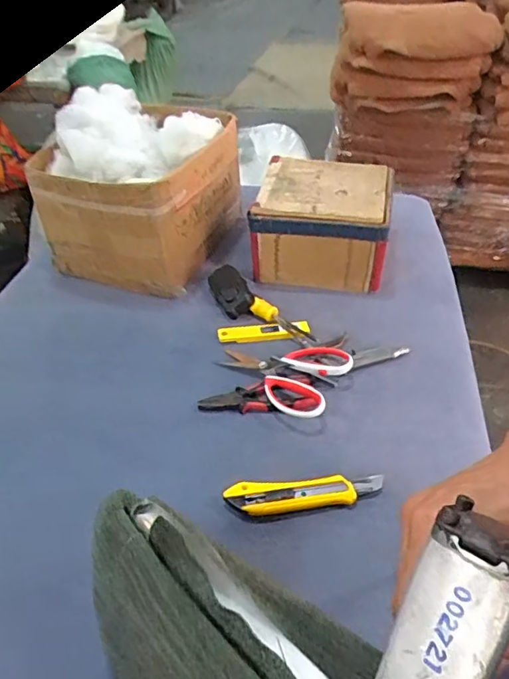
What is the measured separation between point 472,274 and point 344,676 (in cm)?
194.1

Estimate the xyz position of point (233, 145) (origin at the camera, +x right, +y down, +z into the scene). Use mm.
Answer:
(-36, -333, 916)

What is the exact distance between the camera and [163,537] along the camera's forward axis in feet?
1.132

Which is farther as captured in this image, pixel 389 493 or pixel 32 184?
pixel 32 184

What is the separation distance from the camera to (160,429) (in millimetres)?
663

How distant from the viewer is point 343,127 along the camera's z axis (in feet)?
5.921

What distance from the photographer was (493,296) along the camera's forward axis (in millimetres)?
2070

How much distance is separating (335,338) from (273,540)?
0.329 meters

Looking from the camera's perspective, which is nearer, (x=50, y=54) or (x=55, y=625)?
(x=55, y=625)

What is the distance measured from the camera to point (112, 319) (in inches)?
33.13

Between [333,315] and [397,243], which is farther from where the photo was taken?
[397,243]

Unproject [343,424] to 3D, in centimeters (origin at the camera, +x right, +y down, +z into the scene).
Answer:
(11.0, 10.6, 66.1)

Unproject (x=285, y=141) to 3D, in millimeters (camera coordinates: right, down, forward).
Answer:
(117, -749, 2016)

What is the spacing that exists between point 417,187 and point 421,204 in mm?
872

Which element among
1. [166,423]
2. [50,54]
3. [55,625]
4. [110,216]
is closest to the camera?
[55,625]

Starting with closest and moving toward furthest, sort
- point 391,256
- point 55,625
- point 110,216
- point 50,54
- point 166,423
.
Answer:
point 55,625 < point 166,423 < point 110,216 < point 391,256 < point 50,54

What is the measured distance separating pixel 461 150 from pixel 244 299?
1.312 meters

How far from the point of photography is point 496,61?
1.493m

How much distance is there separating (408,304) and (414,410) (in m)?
0.219

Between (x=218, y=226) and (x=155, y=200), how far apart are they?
0.205 meters

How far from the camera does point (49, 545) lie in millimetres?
556

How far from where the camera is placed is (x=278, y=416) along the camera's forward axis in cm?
66.8

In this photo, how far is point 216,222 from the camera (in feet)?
3.115
